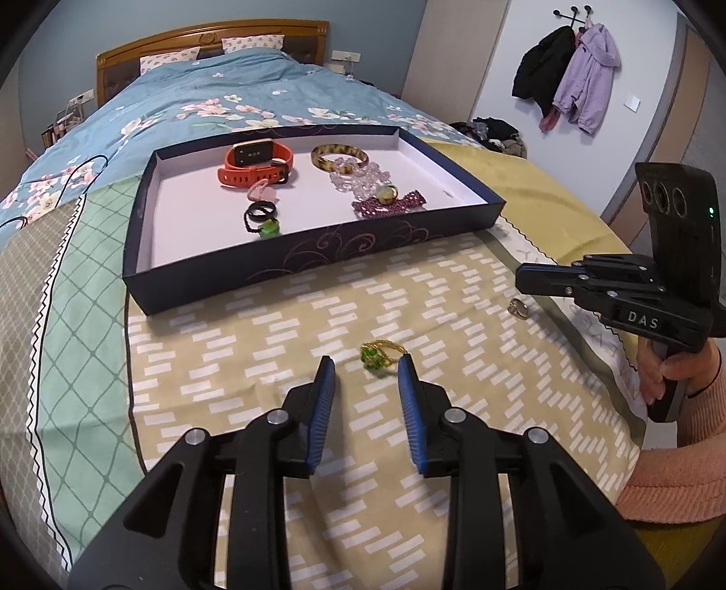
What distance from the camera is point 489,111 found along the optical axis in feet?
5.008

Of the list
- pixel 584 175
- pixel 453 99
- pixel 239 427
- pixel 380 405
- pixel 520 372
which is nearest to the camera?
pixel 239 427

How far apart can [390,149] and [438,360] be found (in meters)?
0.290

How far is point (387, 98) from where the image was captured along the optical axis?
3.268 feet

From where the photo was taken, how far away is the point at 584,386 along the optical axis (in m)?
0.149

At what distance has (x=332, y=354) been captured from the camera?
13.7cm

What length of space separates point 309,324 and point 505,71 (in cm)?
211.5

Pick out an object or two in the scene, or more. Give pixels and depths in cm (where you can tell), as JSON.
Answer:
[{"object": "green stone", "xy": [379, 354], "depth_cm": 13.7}, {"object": "purple bead bracelet", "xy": [390, 207]}, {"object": "small silver ring", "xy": [518, 309]}, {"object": "dark tray", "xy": [291, 268], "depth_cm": 16.0}, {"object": "patterned bedspread", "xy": [272, 345], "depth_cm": 13.2}, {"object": "orange watch", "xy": [257, 164]}]

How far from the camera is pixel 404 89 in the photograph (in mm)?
2152

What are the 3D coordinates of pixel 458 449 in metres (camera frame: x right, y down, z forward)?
(0.026, 0.043, 0.066)

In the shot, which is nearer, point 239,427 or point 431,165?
point 239,427

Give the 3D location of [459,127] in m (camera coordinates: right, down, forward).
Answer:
(0.611, -1.072, 1.521)

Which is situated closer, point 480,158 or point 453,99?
point 480,158

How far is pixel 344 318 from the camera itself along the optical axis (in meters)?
0.152

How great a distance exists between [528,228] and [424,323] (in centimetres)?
21.3

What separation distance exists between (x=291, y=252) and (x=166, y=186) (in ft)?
0.574

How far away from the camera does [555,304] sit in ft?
0.655

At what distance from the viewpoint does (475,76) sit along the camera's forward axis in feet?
4.822
